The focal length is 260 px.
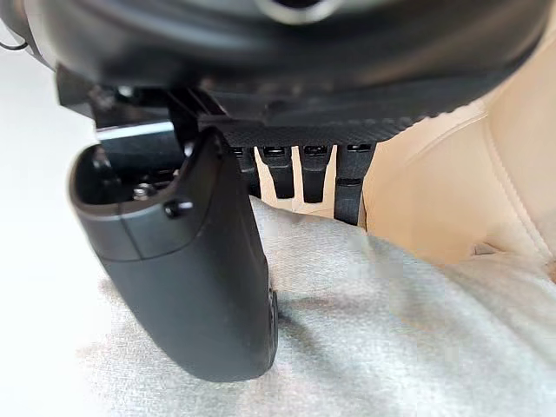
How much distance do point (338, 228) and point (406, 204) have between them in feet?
1.166

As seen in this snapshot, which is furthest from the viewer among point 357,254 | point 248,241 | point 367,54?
point 357,254

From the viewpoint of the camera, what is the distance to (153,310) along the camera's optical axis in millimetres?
56

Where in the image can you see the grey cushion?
(417,330)

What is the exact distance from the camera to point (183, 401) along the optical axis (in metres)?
0.092

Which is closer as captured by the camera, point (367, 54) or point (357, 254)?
point (367, 54)

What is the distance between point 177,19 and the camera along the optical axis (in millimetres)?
34

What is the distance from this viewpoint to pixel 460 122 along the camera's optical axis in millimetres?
350

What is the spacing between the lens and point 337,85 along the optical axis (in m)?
0.043

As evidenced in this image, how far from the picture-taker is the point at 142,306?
55 mm

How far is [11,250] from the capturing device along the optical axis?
17.09 inches

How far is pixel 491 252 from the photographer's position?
11.23 inches

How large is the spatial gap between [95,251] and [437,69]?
67 millimetres

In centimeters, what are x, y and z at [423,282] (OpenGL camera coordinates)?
(5.7, -2.8, -10.7)

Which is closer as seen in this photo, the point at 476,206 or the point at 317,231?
the point at 317,231

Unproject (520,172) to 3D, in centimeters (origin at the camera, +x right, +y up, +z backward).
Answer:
(24.5, 4.3, -27.1)

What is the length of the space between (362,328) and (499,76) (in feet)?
0.251

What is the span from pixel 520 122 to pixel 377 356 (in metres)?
0.329
